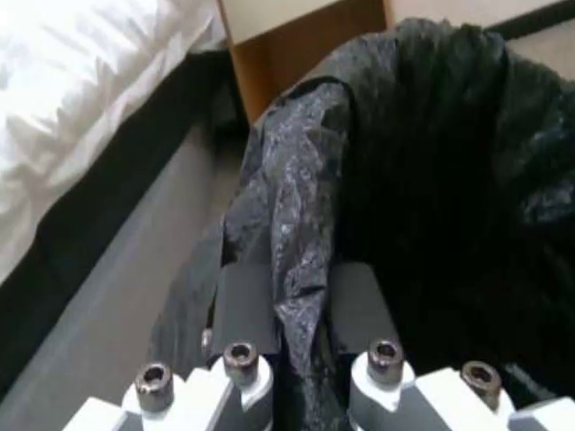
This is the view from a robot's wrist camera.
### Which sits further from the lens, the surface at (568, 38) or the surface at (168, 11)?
The surface at (568, 38).

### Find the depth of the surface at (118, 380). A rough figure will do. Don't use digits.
Six hundred thirty-three millimetres.

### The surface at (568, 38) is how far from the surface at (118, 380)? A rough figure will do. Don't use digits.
One thousand two hundred sixty-seven millimetres.

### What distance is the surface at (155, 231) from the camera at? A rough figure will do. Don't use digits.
Eight hundred seven millimetres.

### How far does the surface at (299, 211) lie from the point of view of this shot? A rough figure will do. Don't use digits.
One hundred twenty-seven millimetres.

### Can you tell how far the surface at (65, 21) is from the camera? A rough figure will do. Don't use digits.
Six hundred fifteen millimetres.

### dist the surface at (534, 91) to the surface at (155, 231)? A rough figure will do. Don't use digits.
Seven hundred eleven millimetres.

